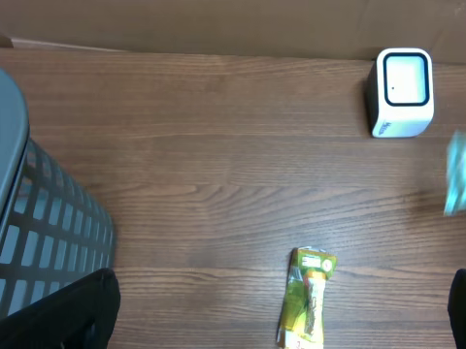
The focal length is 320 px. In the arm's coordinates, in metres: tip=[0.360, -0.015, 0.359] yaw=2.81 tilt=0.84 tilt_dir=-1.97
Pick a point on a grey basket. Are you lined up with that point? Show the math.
Grey basket: at (41, 236)
Going straight down, the gripper lands at: (258, 297)
Error right in the picture ~ -0.184 m
Error up in the picture ~ 0.043 m
Picture right, in the arm's axes = (cos(yaw), sin(yaw)) = (cos(2.81), sin(2.81)) = (-0.946, 0.326)
Picture up, in the arm's axes = (-sin(yaw), cos(yaw)) = (-0.326, -0.946)
Move = error right * picture right + error up * picture up = -0.184 * (-0.946, 0.326) + 0.043 * (-0.326, -0.946) = (0.160, -0.101) m
Target = tip + move = (0.360, -0.015) + (0.160, -0.101) = (0.520, -0.116) m
Distance to move = sqrt(0.160**2 + (-0.101)**2) = 0.189 m
Lined up (within 0.02 m)? 0.189 >= 0.02, so no
